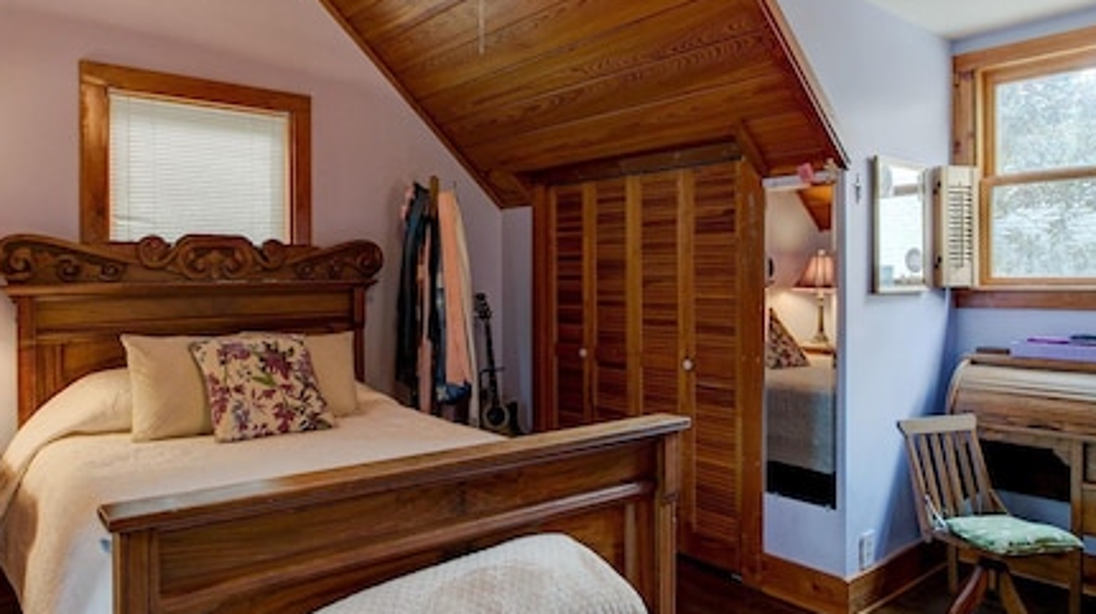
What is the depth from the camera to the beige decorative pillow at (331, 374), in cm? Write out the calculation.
Edge pixels: (329, 333), (335, 416)
Actual span parallel to the image plane ≈ 35.3 cm
Span in the image = √((335 − 329)² + (416 − 333)²) = 83 px
Focal length ≈ 750 px
Depth = focal length × actual span ÷ span in the image = 750 × 35.3 ÷ 83 = 319.0 cm
